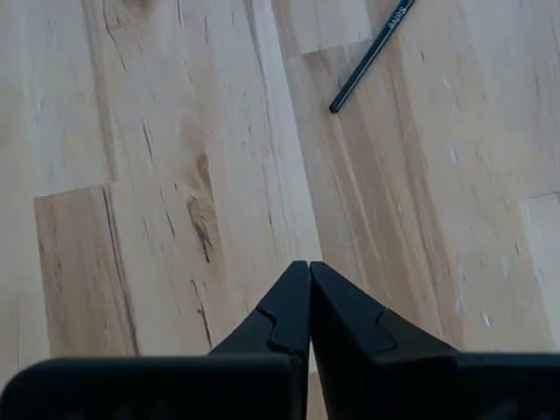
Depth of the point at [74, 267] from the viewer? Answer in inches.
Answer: Looks like 6.9 in.
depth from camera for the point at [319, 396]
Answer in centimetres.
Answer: Roughly 17.0 cm from the viewpoint.
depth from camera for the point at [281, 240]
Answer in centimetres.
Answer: About 17.1 cm from the camera.
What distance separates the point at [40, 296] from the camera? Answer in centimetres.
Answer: I'd say 17.6 cm.
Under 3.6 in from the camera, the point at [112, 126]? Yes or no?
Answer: no
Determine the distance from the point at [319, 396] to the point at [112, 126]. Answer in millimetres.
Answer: 160 mm
